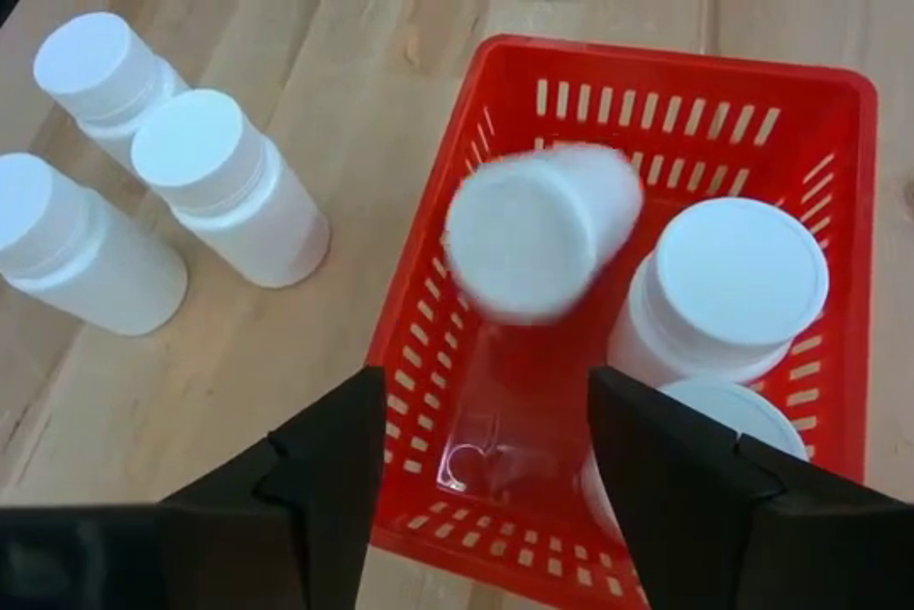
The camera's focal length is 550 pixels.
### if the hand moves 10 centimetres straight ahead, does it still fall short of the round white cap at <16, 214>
no

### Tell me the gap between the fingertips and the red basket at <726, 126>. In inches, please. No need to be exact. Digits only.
5

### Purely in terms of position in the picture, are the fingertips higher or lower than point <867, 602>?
higher

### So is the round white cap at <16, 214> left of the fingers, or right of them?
left

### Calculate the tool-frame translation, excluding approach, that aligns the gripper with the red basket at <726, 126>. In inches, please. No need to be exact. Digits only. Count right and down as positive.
3, -2

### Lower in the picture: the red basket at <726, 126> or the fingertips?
the fingertips

